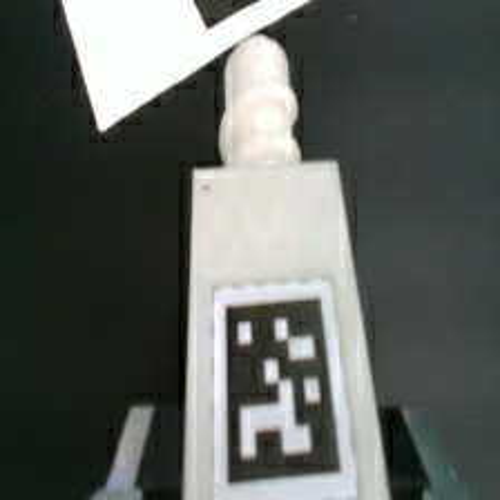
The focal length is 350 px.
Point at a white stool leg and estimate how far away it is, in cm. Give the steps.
Position in the image: (273, 291)
Endpoints: (190, 267), (353, 267)
Apparent size = 353 - 190 = 163 px
True size ≈ 3.4 cm
Depth = focal length * true size / apparent size = 350 * 3.4 / 163 = 7.3 cm
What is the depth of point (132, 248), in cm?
11.6
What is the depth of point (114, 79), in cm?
14.3
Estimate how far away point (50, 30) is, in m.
0.15
